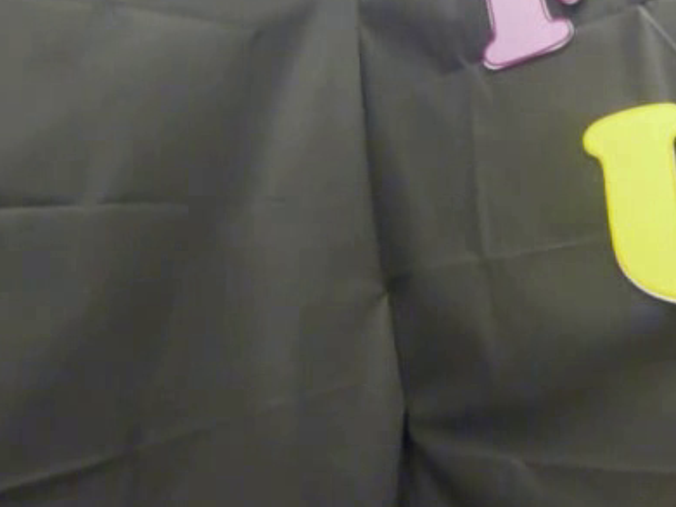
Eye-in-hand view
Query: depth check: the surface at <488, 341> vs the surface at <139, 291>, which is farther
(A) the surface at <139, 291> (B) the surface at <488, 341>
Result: (B)
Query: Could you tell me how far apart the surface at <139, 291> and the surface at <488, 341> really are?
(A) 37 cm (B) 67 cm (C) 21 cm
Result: (B)
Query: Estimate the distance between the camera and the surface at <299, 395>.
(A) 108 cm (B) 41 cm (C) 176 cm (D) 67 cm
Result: (A)
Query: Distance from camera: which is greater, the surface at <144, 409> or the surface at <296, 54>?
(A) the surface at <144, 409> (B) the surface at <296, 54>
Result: (B)
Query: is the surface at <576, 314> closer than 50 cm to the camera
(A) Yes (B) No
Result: (B)
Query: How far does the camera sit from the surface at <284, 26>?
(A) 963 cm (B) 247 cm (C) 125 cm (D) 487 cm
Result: (C)
